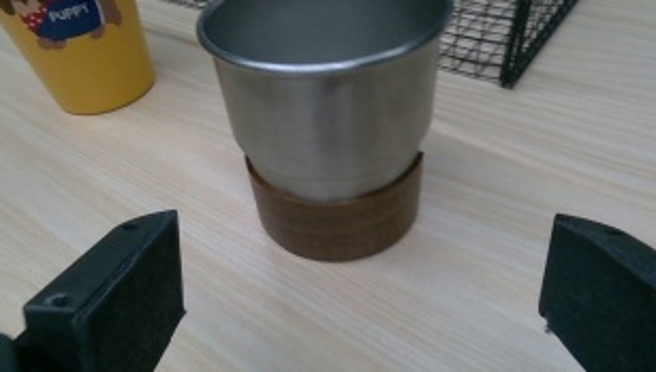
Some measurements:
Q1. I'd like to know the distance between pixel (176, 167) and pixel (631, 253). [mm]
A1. 193

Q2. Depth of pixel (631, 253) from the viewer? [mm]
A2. 77

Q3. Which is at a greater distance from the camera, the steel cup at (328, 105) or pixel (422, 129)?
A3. pixel (422, 129)

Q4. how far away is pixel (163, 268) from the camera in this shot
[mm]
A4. 84

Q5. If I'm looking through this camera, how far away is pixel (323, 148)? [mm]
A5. 140

